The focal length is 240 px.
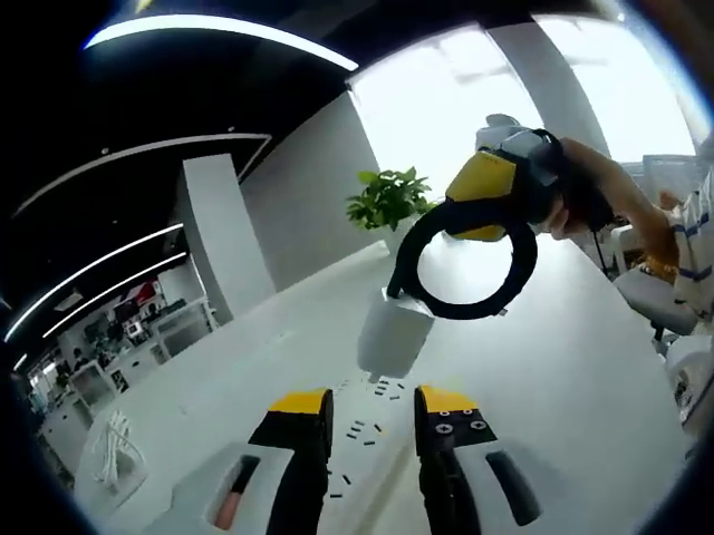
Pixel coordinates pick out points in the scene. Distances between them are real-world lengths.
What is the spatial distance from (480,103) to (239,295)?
3.240 m

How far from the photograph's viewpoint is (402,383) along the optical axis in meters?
0.222

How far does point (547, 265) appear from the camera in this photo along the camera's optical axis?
327 millimetres

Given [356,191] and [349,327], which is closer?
[349,327]

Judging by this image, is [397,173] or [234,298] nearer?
[397,173]

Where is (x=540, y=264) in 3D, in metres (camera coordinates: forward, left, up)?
(0.344, -0.314, 0.030)

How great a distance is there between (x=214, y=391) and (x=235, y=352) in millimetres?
170

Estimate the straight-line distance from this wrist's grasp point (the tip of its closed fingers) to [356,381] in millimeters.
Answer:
144

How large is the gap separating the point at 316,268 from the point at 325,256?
0.843 ft

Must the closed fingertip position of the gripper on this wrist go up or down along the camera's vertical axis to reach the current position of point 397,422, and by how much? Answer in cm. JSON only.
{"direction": "down", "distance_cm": 6.9}

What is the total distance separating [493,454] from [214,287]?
9.820 ft

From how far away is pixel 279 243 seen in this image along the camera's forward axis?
3.416m

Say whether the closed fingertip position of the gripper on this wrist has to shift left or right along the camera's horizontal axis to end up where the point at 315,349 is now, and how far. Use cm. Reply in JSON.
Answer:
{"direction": "left", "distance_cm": 8.3}

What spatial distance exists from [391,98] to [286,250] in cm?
252.1

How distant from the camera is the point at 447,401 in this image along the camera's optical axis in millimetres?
88

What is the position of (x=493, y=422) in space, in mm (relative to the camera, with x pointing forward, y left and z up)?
(132, -93, -104)

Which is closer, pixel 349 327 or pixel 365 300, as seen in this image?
pixel 349 327

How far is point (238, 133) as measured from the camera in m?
2.178

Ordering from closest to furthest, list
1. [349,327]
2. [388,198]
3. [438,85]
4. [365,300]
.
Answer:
[349,327], [365,300], [388,198], [438,85]

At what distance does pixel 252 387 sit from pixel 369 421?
218mm

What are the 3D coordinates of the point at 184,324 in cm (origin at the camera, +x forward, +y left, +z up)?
(116.4, 116.9, -28.1)

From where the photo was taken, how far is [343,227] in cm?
272.9

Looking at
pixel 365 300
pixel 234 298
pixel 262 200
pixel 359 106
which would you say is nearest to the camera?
pixel 365 300

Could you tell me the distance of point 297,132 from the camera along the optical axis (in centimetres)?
248.8

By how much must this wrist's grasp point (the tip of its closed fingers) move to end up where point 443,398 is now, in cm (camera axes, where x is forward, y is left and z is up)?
(-3.3, -3.6, -0.1)

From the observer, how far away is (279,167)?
286.0cm

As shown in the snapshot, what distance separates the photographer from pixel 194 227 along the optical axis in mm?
2196
